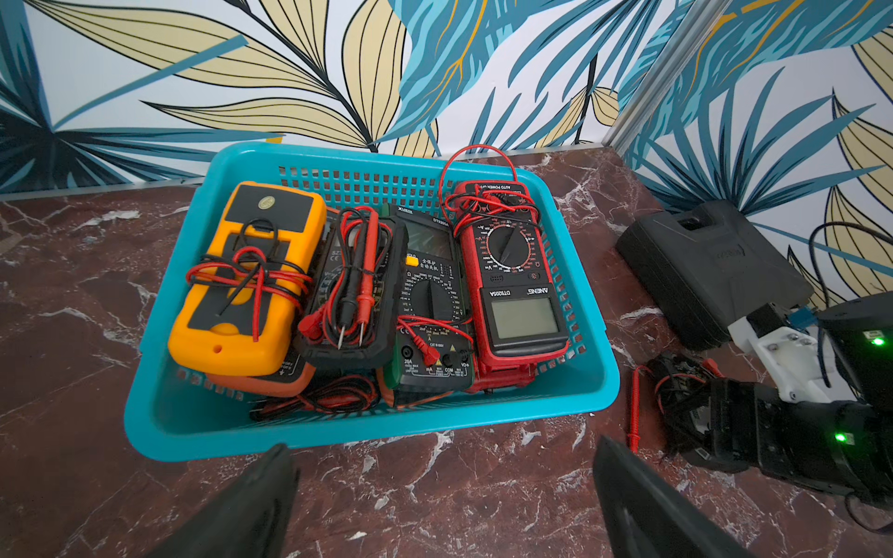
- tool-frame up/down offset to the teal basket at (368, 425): down by 88 mm
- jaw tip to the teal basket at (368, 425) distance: 130 mm
